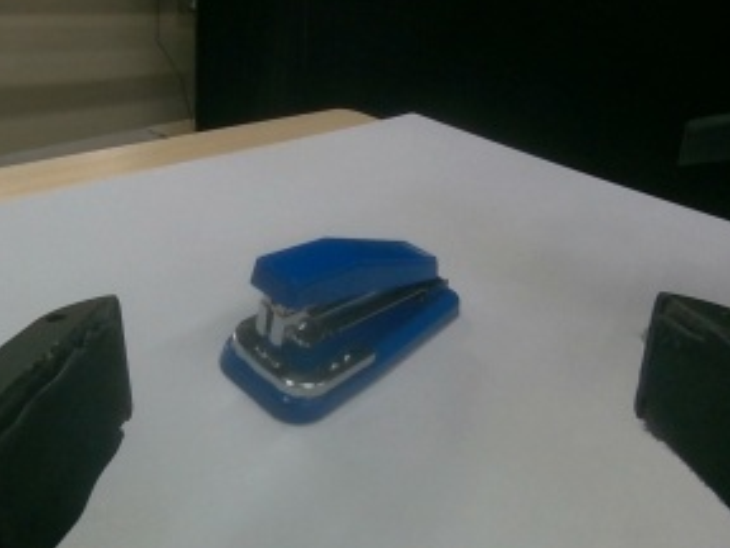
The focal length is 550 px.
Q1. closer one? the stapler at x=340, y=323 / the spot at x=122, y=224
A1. the stapler at x=340, y=323

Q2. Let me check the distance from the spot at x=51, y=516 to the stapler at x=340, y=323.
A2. about 17.9 cm

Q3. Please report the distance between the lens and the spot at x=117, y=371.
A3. about 7.9 cm

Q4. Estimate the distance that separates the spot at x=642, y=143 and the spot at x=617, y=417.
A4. about 62.7 cm

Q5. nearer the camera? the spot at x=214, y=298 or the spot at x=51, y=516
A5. the spot at x=51, y=516

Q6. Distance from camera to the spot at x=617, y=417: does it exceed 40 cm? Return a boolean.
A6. false

